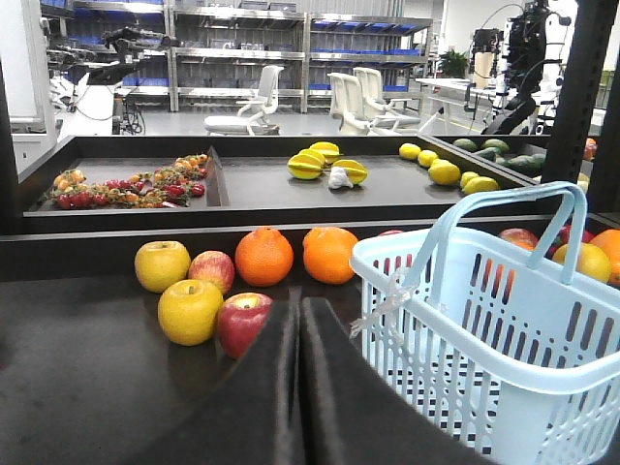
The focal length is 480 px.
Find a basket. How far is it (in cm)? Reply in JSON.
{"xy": [475, 351], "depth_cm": 36.2}
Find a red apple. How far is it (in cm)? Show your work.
Pixel: (242, 315)
Opposite edges: (224, 351), (253, 293)
Apparent size = sqrt((253 - 224)^2 + (351 - 293)^2) = 65 px
True size ≈ 7.7 cm
Depth = focal length * true size / apparent size = 480 * 7.7 / 65 = 56.9 cm
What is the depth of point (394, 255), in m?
0.557
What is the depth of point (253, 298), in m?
0.597
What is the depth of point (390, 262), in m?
0.559
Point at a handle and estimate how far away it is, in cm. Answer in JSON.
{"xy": [573, 203], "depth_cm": 47.0}
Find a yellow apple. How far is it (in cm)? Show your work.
Pixel: (162, 262)
Opposite edges: (135, 266), (188, 266)
Apparent size = 188 - 135 = 53 px
True size ≈ 7.7 cm
Depth = focal length * true size / apparent size = 480 * 7.7 / 53 = 69.7 cm
